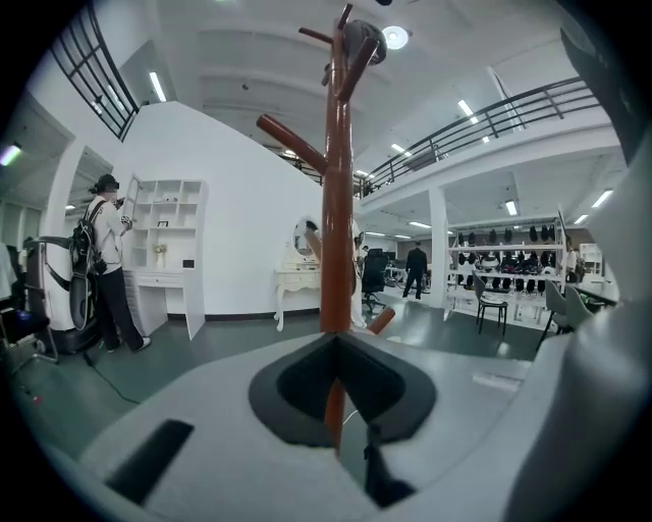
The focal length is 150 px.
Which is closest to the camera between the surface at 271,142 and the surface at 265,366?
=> the surface at 265,366
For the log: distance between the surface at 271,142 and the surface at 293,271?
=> roughly 5.27 metres
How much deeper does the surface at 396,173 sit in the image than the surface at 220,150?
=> roughly 1.68 metres
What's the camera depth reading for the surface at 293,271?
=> roughly 1.83 metres
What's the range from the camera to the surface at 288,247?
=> roughly 2.16 metres
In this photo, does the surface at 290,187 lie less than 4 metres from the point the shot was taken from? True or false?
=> true
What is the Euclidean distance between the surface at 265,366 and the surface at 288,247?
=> roughly 2.18 metres
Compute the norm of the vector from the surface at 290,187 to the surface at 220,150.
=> roughly 1.22 metres
